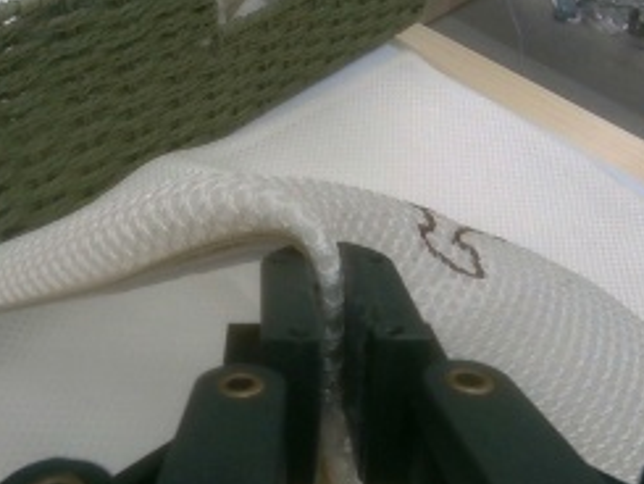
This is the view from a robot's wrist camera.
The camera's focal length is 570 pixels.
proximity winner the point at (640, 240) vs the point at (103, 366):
The point at (103, 366)
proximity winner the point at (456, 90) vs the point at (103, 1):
The point at (103, 1)
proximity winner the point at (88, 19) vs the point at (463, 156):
The point at (88, 19)
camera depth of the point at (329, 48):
37.6 centimeters
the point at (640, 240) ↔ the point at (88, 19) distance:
30.4 centimeters
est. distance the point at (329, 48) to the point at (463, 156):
11.1 centimeters
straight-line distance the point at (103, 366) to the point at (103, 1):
14.9 centimeters
